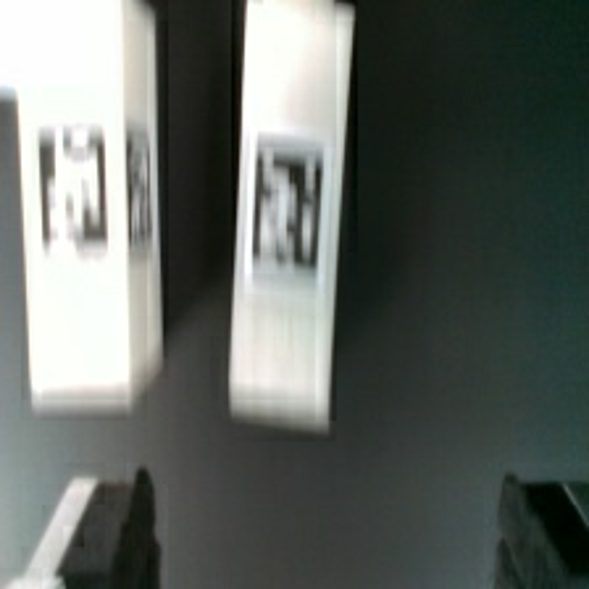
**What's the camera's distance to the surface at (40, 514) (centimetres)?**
approx. 15.9 centimeters

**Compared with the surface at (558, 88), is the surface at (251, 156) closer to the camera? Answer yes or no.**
yes

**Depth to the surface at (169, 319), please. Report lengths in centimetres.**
approx. 15.5 centimeters

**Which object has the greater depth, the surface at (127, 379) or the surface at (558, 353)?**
the surface at (558, 353)

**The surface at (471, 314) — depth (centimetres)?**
approx. 15.7 centimeters

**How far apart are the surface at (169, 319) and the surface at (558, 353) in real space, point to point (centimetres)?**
approx. 14.7 centimeters

